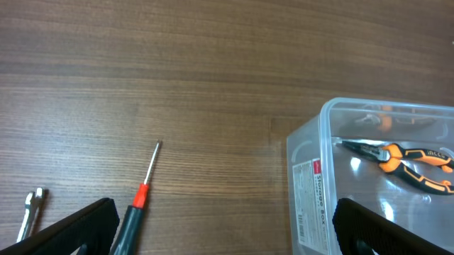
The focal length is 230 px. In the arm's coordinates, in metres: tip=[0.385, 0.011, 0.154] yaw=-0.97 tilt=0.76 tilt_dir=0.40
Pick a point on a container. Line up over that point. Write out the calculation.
Container: pixel (311, 191)
Going straight down, the gripper lands at: (197, 199)
Offset right in the image ≈ 0.100 m
Offset up in the image ≈ 0.009 m
Image right, in the arm's axes = (cos(yaw), sin(yaw)) = (cos(-0.97), sin(-0.97)) = (0.565, -0.825)
Image up, in the arm's axes = (-sin(yaw), cos(yaw)) = (0.825, 0.565)
Move = offset right * image right + offset up * image up = 0.100 * (0.565, -0.825) + 0.009 * (0.825, 0.565) = (0.064, -0.077) m
Goal = tip + move = (0.385, 0.011) + (0.064, -0.077) = (0.449, -0.066) m
Distance to move = sqrt(0.064^2 + (-0.077)^2) = 0.100 m
Lined up before moving (within 0.02 m)? 0.100 >= 0.02, so no
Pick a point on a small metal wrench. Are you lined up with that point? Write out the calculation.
Small metal wrench: pixel (29, 212)
Going straight down, the gripper lands at: (197, 199)
Offset right in the image ≈ -0.159 m
Offset up in the image ≈ -0.013 m
Image right, in the arm's axes = (cos(yaw), sin(yaw)) = (cos(-0.97), sin(-0.97)) = (0.565, -0.825)
Image up, in the arm's axes = (-sin(yaw), cos(yaw)) = (0.825, 0.565)
Move = offset right * image right + offset up * image up = -0.159 * (0.565, -0.825) + (-0.013) * (0.825, 0.565) = (-0.101, 0.124) m
Goal = tip + move = (0.385, 0.011) + (-0.101, 0.124) = (0.284, 0.135) m
Distance to move = sqrt((-0.101)^2 + 0.124^2) = 0.160 m
Lined up (within 0.02 m)? 0.160 >= 0.02, so no
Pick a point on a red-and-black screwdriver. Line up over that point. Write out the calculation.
Red-and-black screwdriver: pixel (138, 205)
Going straight down, the gripper lands at: (197, 199)
Offset right in the image ≈ -0.059 m
Offset up in the image ≈ -0.007 m
Image right, in the arm's axes = (cos(yaw), sin(yaw)) = (cos(-0.97), sin(-0.97)) = (0.565, -0.825)
Image up, in the arm's axes = (-sin(yaw), cos(yaw)) = (0.825, 0.565)
Move = offset right * image right + offset up * image up = -0.059 * (0.565, -0.825) + (-0.007) * (0.825, 0.565) = (-0.039, 0.045) m
Goal = tip + move = (0.385, 0.011) + (-0.039, 0.045) = (0.346, 0.056) m
Distance to move = sqrt((-0.039)^2 + 0.045^2) = 0.060 m
Lined up before moving (within 0.02 m)? 0.060 >= 0.02, so no
